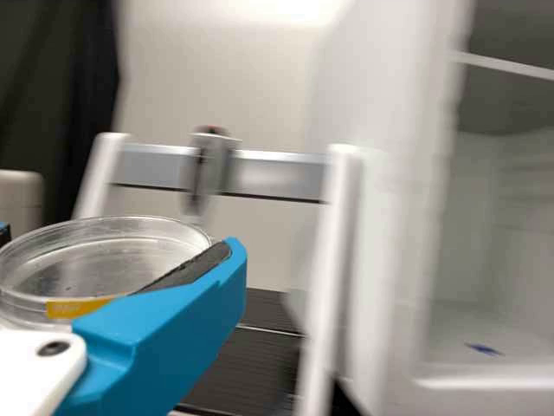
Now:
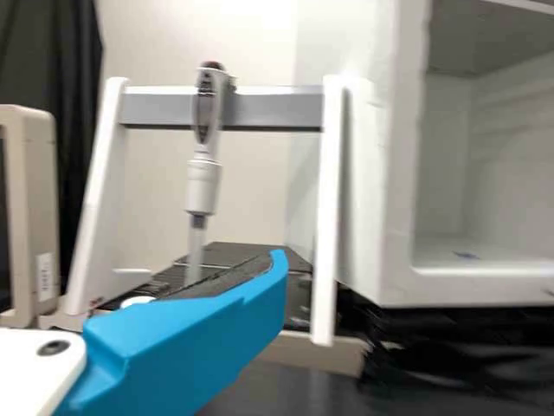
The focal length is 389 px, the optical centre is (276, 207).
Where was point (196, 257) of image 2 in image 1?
hidden
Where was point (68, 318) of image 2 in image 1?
hidden
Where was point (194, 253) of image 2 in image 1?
hidden
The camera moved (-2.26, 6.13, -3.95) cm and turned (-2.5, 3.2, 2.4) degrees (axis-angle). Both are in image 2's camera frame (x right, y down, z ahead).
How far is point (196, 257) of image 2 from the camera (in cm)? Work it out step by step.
Same point in image 1: hidden, so can't triangulate
Depth ≈ 40.6 cm
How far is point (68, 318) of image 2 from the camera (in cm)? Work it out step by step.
Same point in image 1: hidden, so can't triangulate
Depth ≈ 42.8 cm
